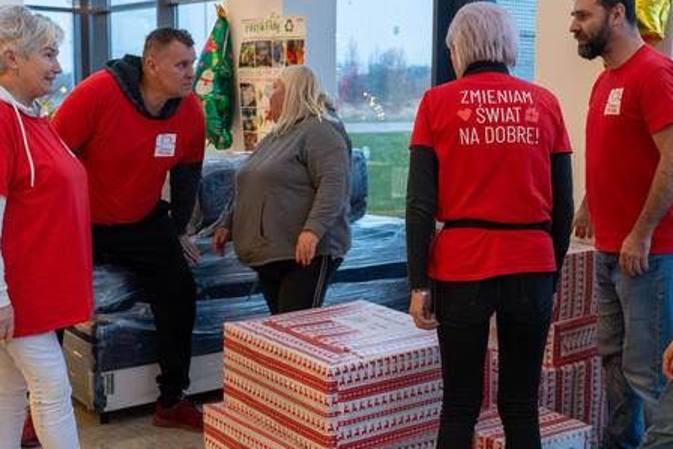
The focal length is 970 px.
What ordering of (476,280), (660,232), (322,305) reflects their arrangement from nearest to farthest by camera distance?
(476,280) → (660,232) → (322,305)

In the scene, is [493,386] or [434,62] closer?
[493,386]

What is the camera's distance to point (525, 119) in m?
2.47

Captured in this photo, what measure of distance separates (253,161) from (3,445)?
1.28 meters

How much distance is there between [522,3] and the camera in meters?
6.03

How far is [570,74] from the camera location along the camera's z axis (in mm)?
4210

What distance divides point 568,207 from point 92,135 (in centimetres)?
189

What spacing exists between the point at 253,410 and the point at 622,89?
153 cm

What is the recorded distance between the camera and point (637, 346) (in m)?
3.05

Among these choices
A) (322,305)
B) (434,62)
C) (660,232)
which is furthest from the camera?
(434,62)

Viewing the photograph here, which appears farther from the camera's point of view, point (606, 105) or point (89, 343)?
point (89, 343)

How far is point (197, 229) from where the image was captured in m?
4.38

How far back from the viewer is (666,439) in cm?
236

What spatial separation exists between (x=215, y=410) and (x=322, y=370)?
70 cm

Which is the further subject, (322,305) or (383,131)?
(383,131)

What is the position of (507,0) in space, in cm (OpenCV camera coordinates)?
(108, -141, 612)

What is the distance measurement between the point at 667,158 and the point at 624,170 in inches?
7.6

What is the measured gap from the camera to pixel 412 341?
297 centimetres

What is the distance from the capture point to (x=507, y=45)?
100 inches

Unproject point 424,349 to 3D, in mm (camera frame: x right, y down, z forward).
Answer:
(266, 376, 2916)

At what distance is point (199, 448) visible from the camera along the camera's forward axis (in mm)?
3809

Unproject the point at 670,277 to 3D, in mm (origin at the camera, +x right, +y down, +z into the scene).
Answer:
(1072, 168, 3041)

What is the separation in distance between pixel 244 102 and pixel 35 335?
154 inches
